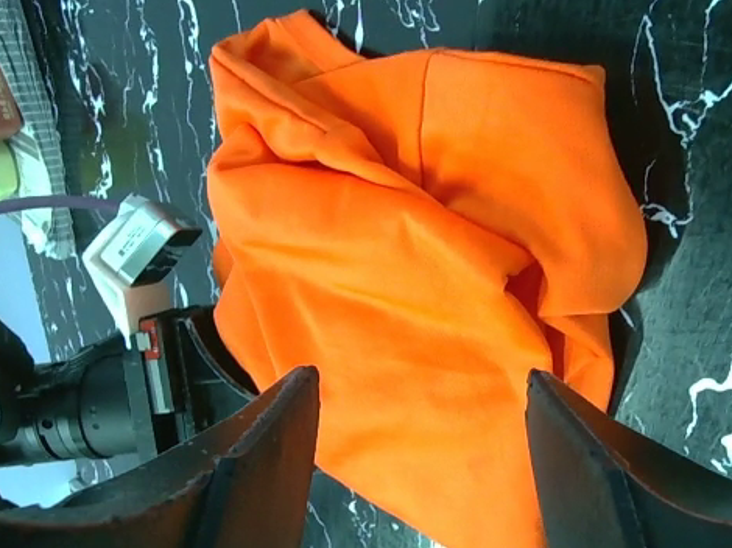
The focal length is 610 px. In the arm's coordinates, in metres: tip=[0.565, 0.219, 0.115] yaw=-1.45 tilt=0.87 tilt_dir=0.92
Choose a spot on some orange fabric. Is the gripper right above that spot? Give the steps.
Orange fabric: pixel (430, 226)
Where the gripper would land: (562, 309)
Offset right in the image ≈ -0.045 m
Offset up in the image ≈ 0.025 m
Image right, in the arm's axes = (cos(yaw), sin(yaw)) = (cos(-1.45), sin(-1.45)) = (0.121, -0.993)
Image up, in the arm's axes = (-sin(yaw), cos(yaw)) = (0.993, 0.121)
Move = offset right × image right + offset up × image up = -0.045 × (0.121, -0.993) + 0.025 × (0.993, 0.121) = (0.019, 0.048) m
Goal = tip + move = (0.565, 0.219) + (0.019, 0.048) = (0.584, 0.267) m
Length of the move = √(0.019² + 0.048²) = 0.052 m
Lined up (within 0.02 m)? 0.052 ≥ 0.02, so no
